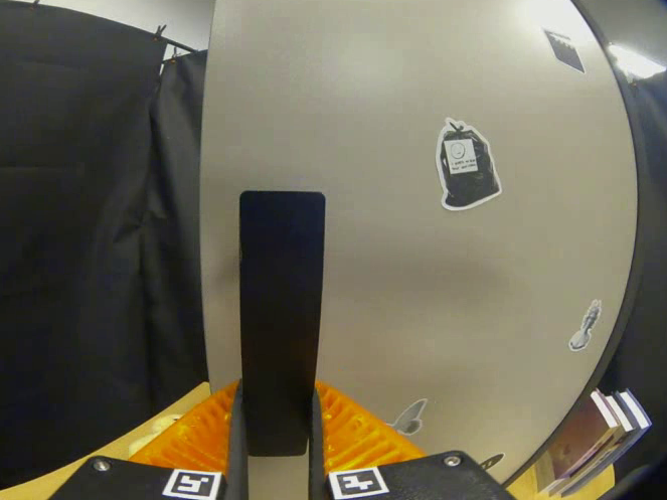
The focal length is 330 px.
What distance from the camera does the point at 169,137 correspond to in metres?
1.09

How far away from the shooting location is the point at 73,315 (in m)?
0.85

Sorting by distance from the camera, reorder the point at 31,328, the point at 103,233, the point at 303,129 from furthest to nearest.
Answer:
the point at 103,233 → the point at 31,328 → the point at 303,129

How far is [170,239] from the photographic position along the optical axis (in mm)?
1058

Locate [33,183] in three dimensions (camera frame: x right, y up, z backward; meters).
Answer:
(-0.933, 0.246, -0.701)

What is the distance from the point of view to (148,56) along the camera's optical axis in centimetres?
106.0

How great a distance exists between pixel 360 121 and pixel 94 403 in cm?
136.6

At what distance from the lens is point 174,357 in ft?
3.53

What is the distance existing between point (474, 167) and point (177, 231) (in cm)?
107.5

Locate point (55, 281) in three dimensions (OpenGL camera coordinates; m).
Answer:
(-0.896, -0.123, -0.794)

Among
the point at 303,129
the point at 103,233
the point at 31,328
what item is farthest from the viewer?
the point at 103,233

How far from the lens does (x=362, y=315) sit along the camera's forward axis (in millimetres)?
189

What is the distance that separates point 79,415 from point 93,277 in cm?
63.5

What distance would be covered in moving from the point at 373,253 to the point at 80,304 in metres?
1.14

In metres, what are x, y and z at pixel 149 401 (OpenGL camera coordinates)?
(-0.738, -0.740, -1.081)

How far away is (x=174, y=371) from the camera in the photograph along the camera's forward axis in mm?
1083

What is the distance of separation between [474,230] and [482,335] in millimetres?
80

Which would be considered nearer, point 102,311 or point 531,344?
point 531,344

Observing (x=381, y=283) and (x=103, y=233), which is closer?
(x=381, y=283)

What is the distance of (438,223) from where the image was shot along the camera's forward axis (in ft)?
0.62

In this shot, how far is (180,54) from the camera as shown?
1.22 meters

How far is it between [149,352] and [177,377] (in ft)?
0.52

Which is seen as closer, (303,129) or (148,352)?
(303,129)
